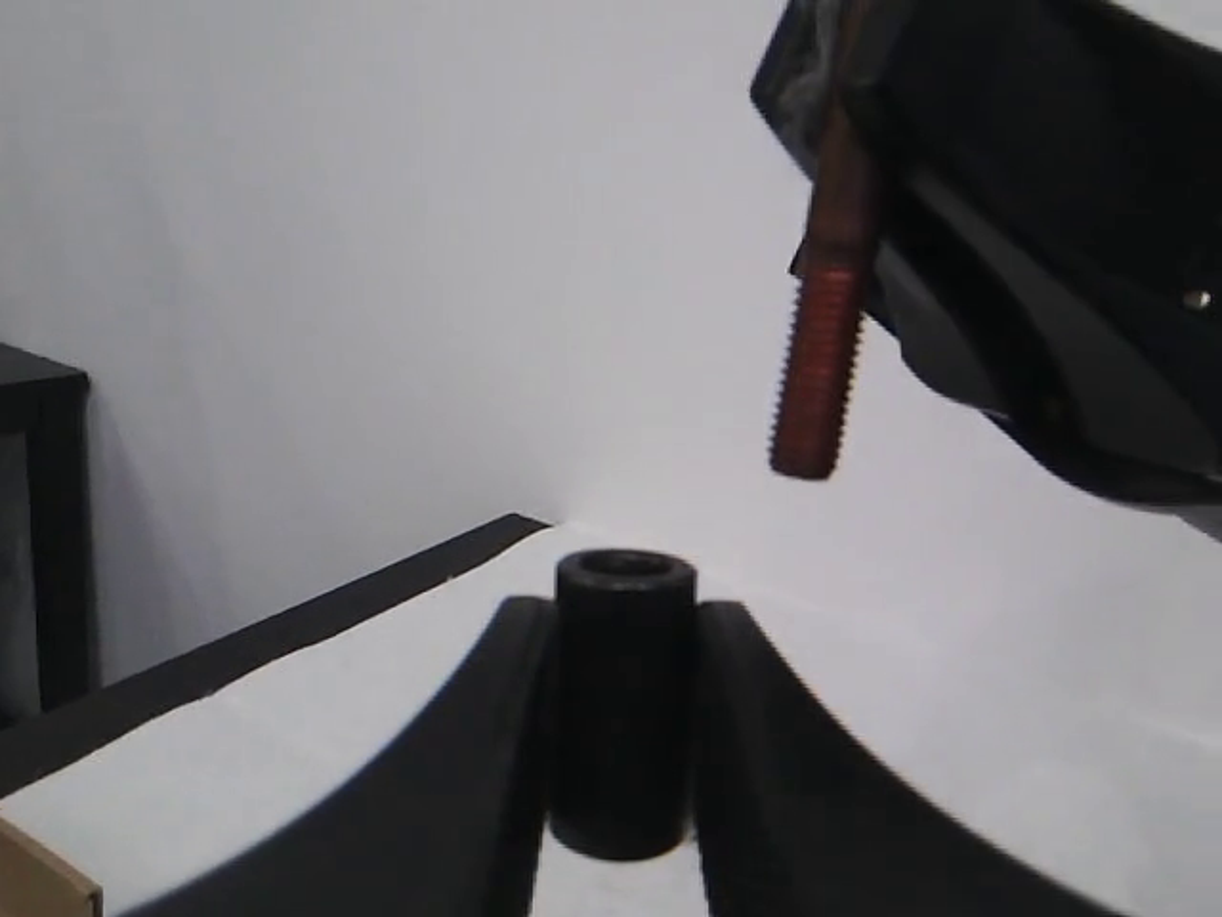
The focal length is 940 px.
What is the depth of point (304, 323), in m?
1.059
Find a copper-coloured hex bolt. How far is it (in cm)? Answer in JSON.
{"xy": [810, 373], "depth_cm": 11.7}
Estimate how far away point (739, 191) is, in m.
0.756
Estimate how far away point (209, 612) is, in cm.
127.6
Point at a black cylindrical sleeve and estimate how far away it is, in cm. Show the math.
Position in the image: (621, 746)
Endpoints: (619, 861), (628, 551)
Size in the image = √((628 - 619)² + (861 - 551)²) = 310 px
Real size ≈ 3.5 cm
Distance from the camera = focal length × real size / size in the image = 940 × 3.5 / 310 = 10.6 cm
